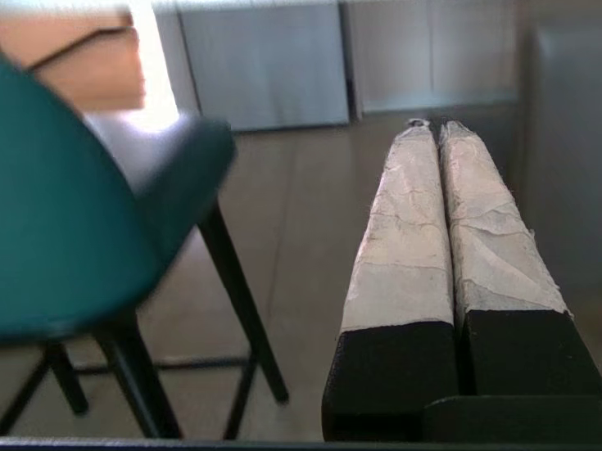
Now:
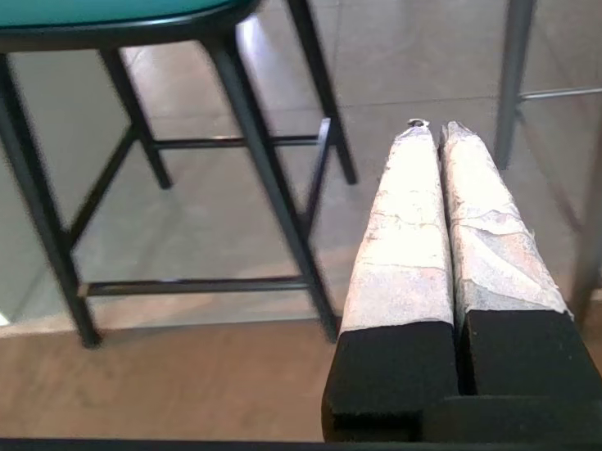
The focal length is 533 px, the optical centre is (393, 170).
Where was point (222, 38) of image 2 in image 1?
[113, 328]
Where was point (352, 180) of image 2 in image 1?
[282, 398]
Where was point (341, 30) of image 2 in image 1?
[287, 216]
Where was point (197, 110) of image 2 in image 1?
hidden
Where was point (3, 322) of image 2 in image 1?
out of view
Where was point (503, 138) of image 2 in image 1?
hidden
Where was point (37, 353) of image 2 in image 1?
out of view
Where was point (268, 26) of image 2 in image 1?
hidden
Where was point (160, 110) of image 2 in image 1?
hidden
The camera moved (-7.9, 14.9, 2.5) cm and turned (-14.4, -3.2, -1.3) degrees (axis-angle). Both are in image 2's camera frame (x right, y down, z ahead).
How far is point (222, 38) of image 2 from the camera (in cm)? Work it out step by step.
In image 1: (113, 328)
Lens distortion: small
Corrected for the turn = (113, 328) rotated by (14.4, 3.2, 1.3) degrees = (158, 182)
Shift in y = 182 - 38 = 144 px
Pixels from centre = 182 - 170 = 12 px
Depth = (focal length · move down - pixels from centre · move ahead) / shift = (533 · 14.9 - 12 · 2.5) / 144 = (7941.7 - 30) / 144 = 7911.7 / 144 = 54.9 cm
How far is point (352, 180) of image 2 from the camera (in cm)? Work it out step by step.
In image 1: (282, 398)
Lens distortion: small
Corrected for the turn = (282, 398) rotated by (14.4, 3.2, 1.3) degrees = (316, 249)
Shift in y = 249 - 180 = 69 px
Pixels from centre = 249 - 170 = 79 px
Depth = (focal length · move down - pixels from centre · move ahead) / shift = (533 · 14.9 - 79 · 2.5) / 69 = (7941.7 - 197.5) / 69 = 7744.2 / 69 = 112.2 cm
